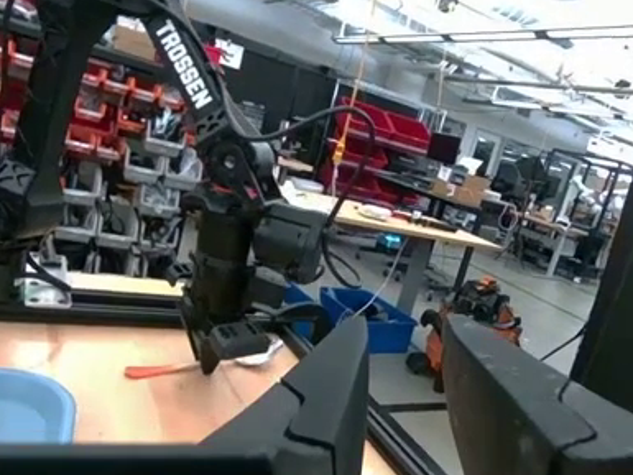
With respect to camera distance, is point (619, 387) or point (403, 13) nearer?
point (619, 387)

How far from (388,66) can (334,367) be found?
558.8 cm

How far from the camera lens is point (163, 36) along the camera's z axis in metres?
0.539

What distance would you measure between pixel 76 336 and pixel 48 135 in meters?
0.231

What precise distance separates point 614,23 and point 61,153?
195.42 inches

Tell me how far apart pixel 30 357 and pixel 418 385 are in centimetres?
249.6

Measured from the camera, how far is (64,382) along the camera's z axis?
1.772 ft

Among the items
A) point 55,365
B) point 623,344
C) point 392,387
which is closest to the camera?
point 55,365

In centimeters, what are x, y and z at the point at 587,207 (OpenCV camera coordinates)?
(280.1, -30.6, 526.9)

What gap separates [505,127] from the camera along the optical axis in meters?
5.408

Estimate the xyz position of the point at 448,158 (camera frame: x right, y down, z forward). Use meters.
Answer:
(1.225, -0.730, 4.843)

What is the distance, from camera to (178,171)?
7.555 feet

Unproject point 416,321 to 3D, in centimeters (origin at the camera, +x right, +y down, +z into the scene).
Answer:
(64.2, 53.2, 332.3)

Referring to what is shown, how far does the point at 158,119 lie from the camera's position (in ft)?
7.327

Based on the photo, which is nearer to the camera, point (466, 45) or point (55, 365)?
point (55, 365)

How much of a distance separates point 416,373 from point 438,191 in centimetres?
202.3

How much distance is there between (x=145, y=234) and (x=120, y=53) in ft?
2.465

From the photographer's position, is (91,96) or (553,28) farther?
(553,28)

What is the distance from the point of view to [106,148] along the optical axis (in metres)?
2.200

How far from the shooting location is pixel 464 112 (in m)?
5.406

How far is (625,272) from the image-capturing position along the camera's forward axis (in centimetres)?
222.5

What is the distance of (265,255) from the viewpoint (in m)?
0.550

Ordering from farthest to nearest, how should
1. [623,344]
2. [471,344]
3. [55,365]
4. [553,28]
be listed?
[553,28]
[623,344]
[55,365]
[471,344]
